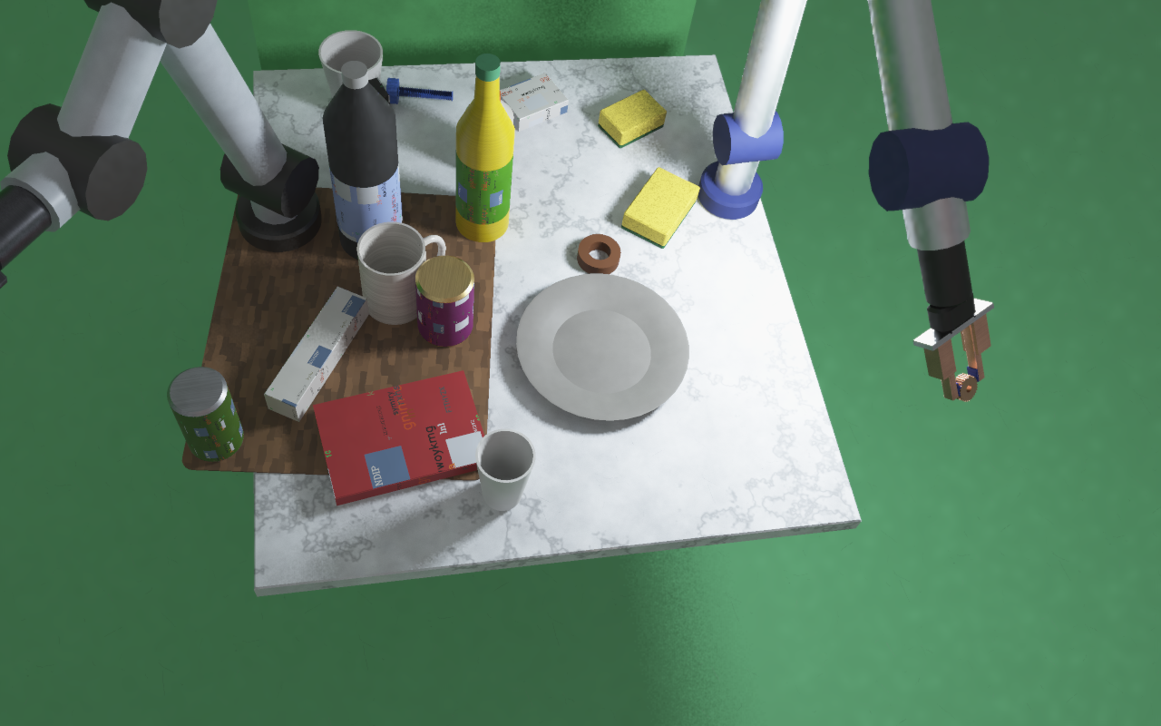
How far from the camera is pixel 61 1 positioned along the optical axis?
2.715 m

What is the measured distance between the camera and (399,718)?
187.7 cm

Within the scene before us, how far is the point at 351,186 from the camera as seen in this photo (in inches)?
53.06

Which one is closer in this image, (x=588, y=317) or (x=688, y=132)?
(x=588, y=317)

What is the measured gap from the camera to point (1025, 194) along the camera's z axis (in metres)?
2.700

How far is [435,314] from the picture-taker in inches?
53.19

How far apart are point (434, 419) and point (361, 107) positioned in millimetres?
388

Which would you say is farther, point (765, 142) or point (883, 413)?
point (883, 413)

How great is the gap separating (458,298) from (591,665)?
35.88 inches

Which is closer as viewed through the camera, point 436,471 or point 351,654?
point 436,471

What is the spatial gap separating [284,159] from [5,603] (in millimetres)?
1095

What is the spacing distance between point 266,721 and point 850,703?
3.450 ft

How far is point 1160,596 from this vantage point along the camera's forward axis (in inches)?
84.62

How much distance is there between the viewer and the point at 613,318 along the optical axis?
1468 millimetres

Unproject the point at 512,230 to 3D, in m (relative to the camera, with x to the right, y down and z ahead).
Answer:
(-0.097, -0.190, 1.536)

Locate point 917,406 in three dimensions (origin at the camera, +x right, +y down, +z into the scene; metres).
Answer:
(0.737, 0.094, 2.331)

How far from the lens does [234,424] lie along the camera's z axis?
1.267 meters
